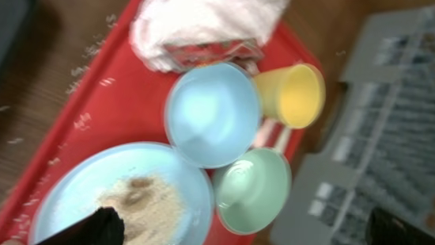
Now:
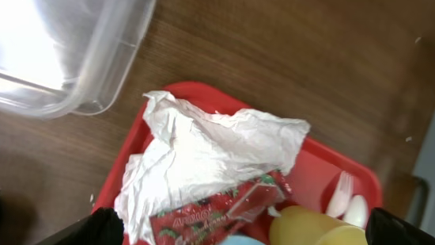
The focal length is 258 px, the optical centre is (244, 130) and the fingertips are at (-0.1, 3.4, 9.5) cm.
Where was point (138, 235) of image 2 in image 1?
[152, 57]
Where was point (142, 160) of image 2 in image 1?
out of view
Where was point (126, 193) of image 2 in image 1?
[146, 18]
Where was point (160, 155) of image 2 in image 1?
out of view
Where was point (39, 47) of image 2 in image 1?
out of view
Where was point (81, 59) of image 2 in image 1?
out of view
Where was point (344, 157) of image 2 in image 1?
[303, 45]
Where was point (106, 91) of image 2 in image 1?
out of view
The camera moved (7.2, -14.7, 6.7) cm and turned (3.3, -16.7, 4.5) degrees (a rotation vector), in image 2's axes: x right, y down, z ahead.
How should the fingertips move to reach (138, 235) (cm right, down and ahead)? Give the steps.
Same point in image 1: (152, 57)
Lens distortion: small
Corrected for the turn = (152, 57) rotated by (-3.3, 16.7, -4.5) degrees = (227, 81)
Parallax in y = 81 - 235 = -154 px
Pixels from centre = 81 - 130 = -49 px
Depth = (focal length · move down - pixels from centre · move ahead) / parallax = (258 · (-14.7) - (-49) · 6.7) / (-154) = (-3792.6 - (-328.3)) / (-154) = -3464.3 / (-154) = 22.5 cm
Right of the camera ≈ -9.4 cm
Down from the camera ≈ 9.3 cm
Offset = (right, down, depth) - fingertips = (-9.4, 9.3, 22.5) - (-0.1, 3.4, 9.5) = (-9.3, 5.9, 13.0) cm
Is that point where the fingertips would close? no
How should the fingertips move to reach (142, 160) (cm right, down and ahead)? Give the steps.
Same point in image 1: out of view, so can't triangulate
Depth ≈ 21.9 cm
Right of the camera = (x - centre x) · depth / focal length = (142 - 244) · 21.9 / 258 = -8.7 cm
Down from the camera = (y - centre y) · depth / focal length = (160 - 130) · 21.9 / 258 = 2.5 cm
Offset = (right, down, depth) - fingertips = (-8.7, 2.5, 21.9) - (-0.1, 3.4, 9.5) = (-8.6, -0.9, 12.4) cm
Is that point where the fingertips would close? no
